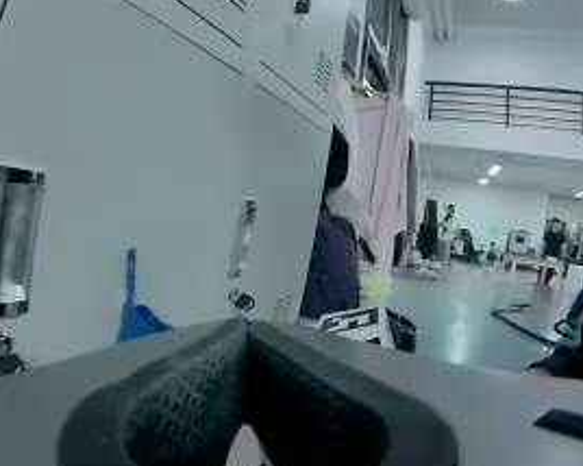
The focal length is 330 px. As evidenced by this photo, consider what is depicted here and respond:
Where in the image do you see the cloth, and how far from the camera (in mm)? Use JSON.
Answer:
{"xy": [138, 314], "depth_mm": 266}

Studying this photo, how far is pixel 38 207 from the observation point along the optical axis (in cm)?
19.1

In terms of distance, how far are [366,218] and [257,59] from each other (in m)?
0.931

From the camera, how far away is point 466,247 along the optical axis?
5477 millimetres

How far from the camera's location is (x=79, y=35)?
178 mm

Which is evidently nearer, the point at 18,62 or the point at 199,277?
the point at 18,62

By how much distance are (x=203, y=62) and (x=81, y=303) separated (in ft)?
0.847

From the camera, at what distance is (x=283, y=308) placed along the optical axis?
61.7cm

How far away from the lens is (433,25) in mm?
4575

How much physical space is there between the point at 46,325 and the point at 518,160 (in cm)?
615.0

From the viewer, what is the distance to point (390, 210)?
52.03 inches

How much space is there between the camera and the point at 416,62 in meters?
4.491

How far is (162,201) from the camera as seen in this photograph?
0.296m

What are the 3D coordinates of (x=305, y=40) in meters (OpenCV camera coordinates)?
(0.030, -0.309, 0.475)

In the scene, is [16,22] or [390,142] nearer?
[16,22]

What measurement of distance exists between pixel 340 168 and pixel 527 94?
5276mm

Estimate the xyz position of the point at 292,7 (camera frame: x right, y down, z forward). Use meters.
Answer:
(0.010, -0.334, 0.420)

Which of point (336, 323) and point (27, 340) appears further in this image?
point (336, 323)
